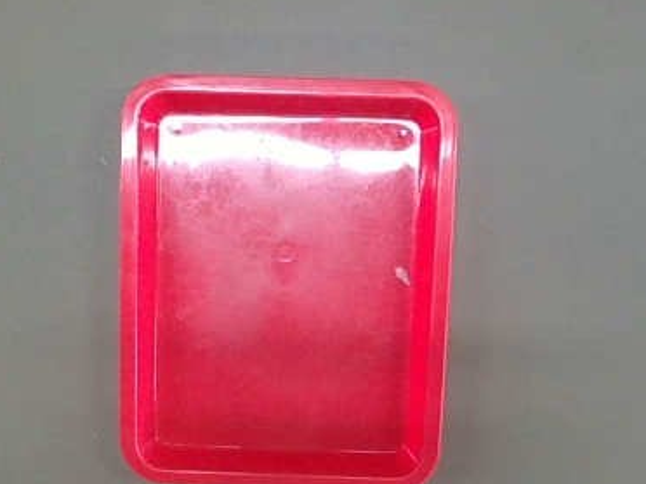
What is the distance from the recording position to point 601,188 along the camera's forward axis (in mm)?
575

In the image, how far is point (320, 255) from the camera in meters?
0.57

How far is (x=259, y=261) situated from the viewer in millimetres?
566

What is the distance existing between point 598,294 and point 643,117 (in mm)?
150

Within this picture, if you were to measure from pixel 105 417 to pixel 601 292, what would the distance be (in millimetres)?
440

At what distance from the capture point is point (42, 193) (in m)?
0.56

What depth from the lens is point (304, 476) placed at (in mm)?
545

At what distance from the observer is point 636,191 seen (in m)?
0.58

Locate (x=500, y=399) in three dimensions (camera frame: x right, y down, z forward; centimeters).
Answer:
(15.3, 13.7, 57.8)

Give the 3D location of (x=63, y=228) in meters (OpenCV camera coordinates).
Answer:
(-0.221, -0.011, 0.563)

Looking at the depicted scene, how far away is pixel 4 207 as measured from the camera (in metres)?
0.56

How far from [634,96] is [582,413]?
270mm

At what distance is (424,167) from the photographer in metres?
0.56

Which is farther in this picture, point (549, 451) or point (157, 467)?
point (549, 451)

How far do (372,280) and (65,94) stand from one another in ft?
0.99

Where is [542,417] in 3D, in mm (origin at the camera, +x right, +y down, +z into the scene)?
(189, 152, 579)

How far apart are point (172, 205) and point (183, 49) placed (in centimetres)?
12.9

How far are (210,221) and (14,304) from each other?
0.19 metres

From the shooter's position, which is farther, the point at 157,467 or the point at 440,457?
the point at 440,457

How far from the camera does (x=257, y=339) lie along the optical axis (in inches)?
22.38
